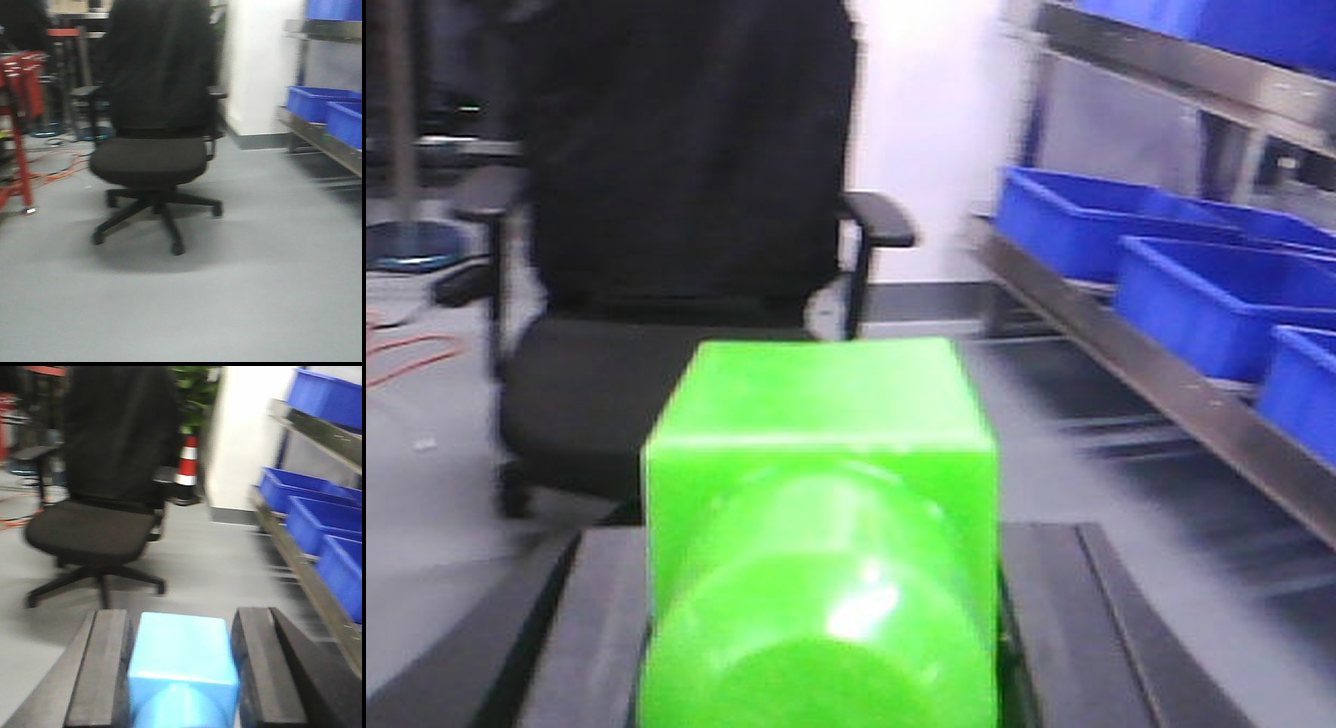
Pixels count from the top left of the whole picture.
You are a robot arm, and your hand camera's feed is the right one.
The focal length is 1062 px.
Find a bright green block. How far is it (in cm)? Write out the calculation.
Location: (820, 448)
Endpoints: (649, 597), (1001, 597)
Span in the image = 1001 - 649 = 352 px
Real span: about 3.0 cm
Depth = focal length * real span / span in the image = 1062 * 3.0 / 352 = 9.1 cm
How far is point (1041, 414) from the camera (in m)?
2.35
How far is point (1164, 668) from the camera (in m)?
0.09
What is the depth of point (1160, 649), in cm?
8.9
